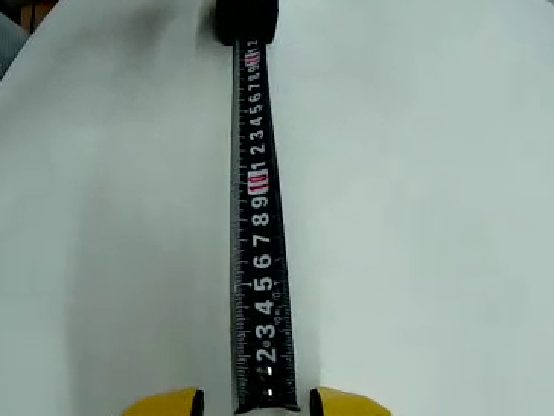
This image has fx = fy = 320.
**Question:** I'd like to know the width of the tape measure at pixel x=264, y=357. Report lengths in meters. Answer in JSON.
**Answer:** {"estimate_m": 0.023}

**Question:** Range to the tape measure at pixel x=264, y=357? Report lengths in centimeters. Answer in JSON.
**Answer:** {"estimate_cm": 12.3}

